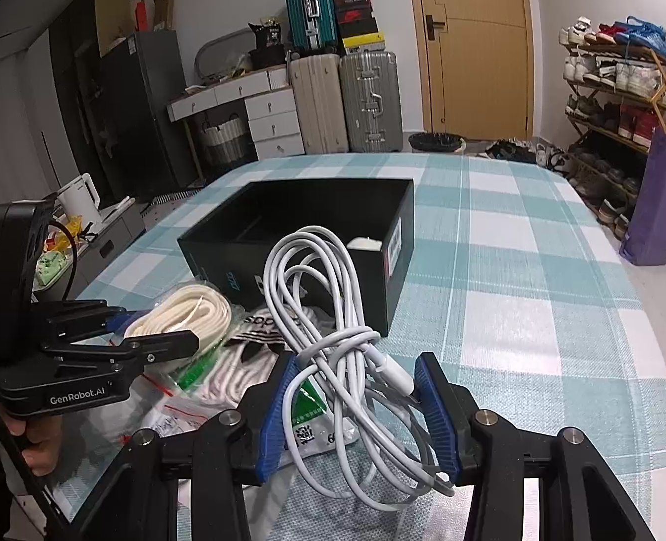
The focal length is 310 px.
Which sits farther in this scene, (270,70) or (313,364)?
(270,70)

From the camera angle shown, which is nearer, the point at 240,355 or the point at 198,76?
the point at 240,355

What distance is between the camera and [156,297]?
304mm

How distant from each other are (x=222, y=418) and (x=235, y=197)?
0.260 metres

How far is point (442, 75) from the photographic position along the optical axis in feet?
6.122

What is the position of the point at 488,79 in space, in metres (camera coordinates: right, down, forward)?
(1.163, -1.516, 1.790)

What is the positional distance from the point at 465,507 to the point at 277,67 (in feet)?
7.029

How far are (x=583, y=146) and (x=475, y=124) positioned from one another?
1.097 meters

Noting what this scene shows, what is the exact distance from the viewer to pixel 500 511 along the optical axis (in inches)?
1.56

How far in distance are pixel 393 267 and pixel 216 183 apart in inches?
20.82

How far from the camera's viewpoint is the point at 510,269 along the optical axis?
0.818ft

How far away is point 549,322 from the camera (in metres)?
0.192

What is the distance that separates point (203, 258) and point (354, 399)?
0.189 meters

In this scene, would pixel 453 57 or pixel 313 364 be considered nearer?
pixel 313 364

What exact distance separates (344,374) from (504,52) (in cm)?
262.8

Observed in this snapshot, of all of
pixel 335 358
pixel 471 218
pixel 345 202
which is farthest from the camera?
pixel 471 218

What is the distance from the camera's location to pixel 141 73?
1.575 metres

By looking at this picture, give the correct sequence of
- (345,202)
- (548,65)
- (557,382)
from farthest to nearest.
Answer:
(548,65) > (345,202) > (557,382)

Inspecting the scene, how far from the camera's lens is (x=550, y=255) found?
25.3 centimetres

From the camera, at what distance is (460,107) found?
6.577ft

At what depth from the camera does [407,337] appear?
21.2 cm

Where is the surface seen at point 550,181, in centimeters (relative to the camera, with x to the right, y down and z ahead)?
(35.6, -15.4, 39.5)

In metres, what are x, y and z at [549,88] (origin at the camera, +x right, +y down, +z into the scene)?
(1.612, -1.443, 1.573)
